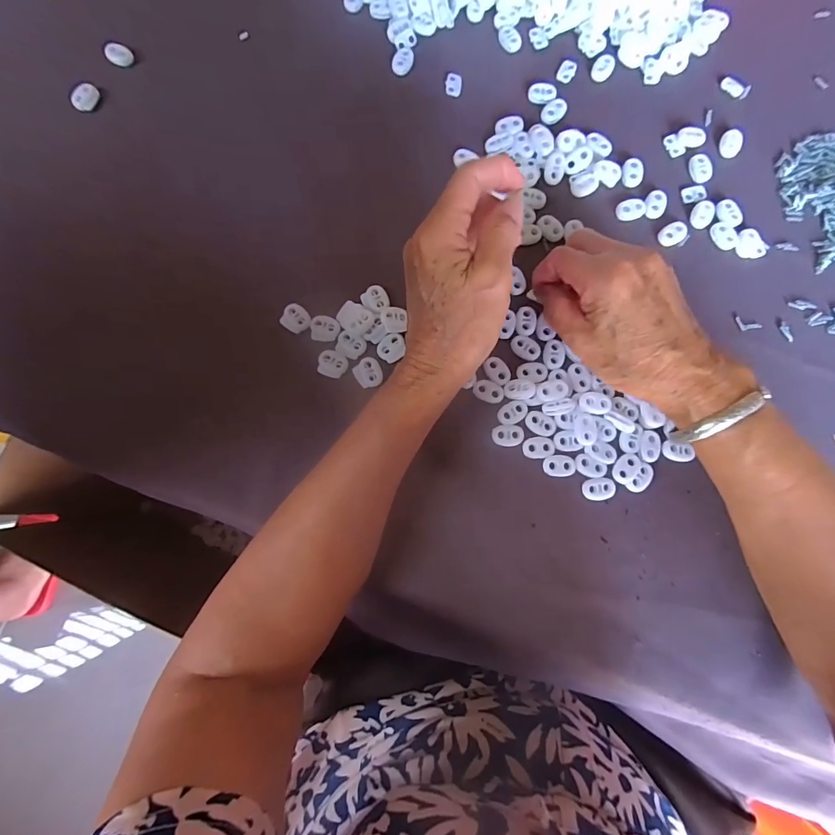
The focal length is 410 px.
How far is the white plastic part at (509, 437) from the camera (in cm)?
29.5
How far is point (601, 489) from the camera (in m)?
0.288
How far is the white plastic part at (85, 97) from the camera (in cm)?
33.7
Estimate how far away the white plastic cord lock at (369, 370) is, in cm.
30.2
